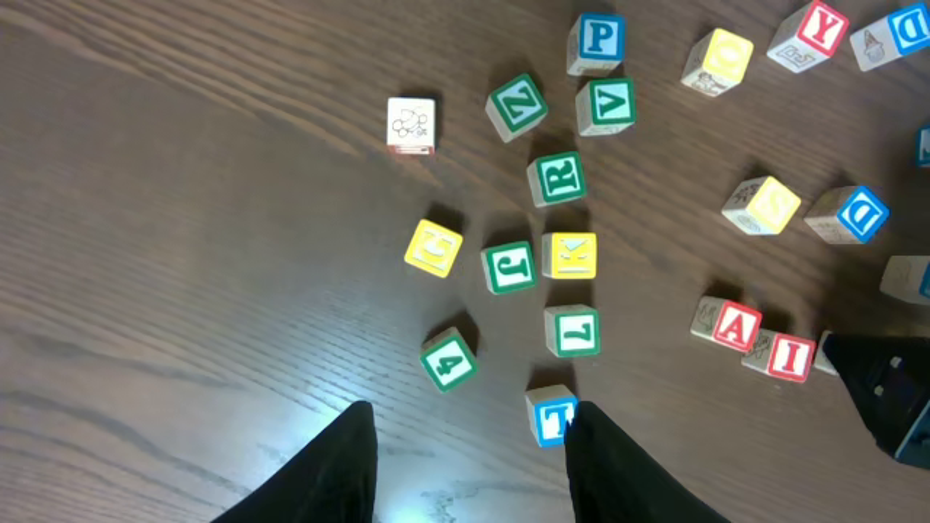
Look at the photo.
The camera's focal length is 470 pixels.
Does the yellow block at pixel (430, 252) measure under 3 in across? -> yes
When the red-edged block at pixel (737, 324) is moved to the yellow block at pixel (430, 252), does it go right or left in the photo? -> left
